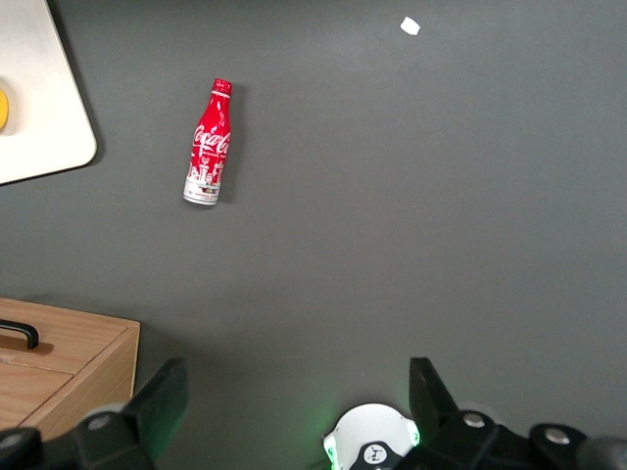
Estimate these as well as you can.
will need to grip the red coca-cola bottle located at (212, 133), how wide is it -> Around 0.054 m
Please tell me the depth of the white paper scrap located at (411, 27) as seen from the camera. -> Around 0.579 m
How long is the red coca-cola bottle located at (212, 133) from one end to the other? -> Around 0.191 m
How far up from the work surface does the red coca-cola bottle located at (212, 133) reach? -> Around 0.043 m
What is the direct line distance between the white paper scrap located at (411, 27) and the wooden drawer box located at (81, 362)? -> Around 0.701 m
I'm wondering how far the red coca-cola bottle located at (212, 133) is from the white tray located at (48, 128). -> Around 0.270 m
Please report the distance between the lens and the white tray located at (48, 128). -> Around 0.592 m
